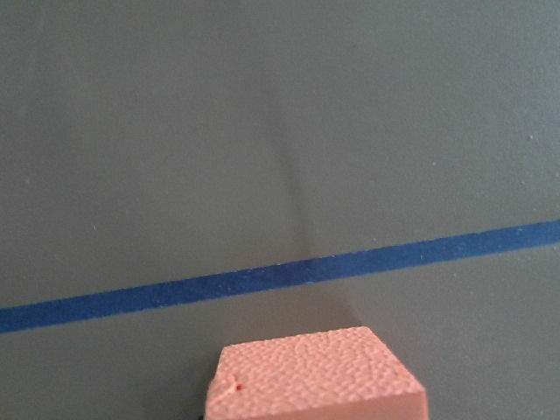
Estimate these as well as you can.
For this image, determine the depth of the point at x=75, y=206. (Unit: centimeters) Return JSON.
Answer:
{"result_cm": 16.0}
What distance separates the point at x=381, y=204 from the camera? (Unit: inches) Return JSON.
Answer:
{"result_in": 6.5}
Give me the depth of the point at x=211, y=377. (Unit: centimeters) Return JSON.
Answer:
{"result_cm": 16.2}
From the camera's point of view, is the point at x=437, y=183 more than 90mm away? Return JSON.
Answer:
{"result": true}
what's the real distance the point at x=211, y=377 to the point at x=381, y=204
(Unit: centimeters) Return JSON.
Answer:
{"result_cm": 9.7}
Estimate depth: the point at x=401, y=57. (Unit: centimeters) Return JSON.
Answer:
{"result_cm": 16.6}
